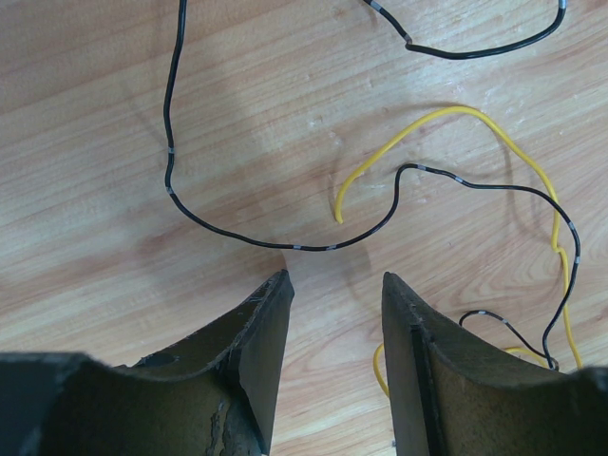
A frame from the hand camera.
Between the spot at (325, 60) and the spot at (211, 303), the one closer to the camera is the spot at (325, 60).
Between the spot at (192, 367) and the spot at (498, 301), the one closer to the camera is the spot at (192, 367).
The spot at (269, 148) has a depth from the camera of 12.6 centimetres.
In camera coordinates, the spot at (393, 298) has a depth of 11.4 centimetres.
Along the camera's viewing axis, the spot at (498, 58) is 12.2 centimetres out.
